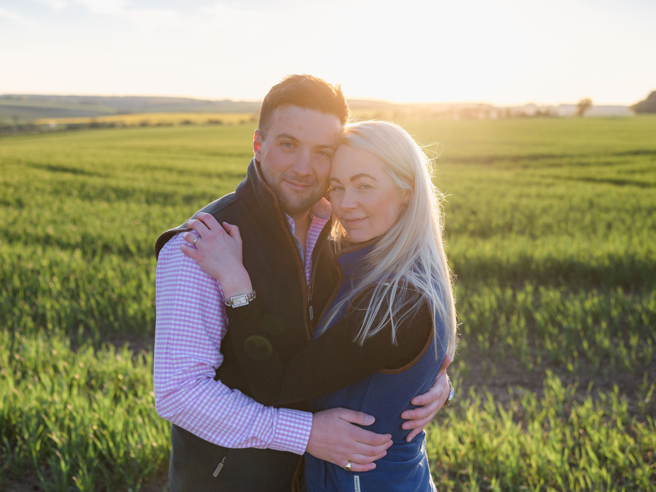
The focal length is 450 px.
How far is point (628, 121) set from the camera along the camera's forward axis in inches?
2397

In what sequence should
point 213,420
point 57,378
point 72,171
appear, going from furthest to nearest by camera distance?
point 72,171 > point 57,378 > point 213,420

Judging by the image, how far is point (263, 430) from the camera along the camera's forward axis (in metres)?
1.60

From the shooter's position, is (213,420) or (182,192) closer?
(213,420)

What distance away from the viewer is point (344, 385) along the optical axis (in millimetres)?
1566

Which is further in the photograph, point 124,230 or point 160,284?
point 124,230

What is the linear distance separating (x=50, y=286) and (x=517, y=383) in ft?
19.4

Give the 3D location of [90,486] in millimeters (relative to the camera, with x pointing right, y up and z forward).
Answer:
(-1430, -1446, 2650)

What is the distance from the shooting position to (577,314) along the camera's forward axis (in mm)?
5502

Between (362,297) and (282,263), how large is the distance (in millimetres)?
346

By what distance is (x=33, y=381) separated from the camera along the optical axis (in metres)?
3.83

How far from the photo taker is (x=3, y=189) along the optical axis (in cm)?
1377

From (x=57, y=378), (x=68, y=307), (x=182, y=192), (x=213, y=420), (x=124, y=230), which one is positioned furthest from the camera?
(x=182, y=192)

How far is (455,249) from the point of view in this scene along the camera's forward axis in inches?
299

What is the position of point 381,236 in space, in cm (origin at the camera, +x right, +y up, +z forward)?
(22, 4, 187)

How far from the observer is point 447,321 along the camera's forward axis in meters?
1.73

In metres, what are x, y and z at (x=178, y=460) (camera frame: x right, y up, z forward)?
(-0.61, -0.88, 1.81)

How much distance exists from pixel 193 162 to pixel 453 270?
18.9m

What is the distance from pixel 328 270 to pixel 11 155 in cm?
2979

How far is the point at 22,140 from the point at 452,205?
52.3 m

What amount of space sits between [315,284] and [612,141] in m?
39.8

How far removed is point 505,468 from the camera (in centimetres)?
297
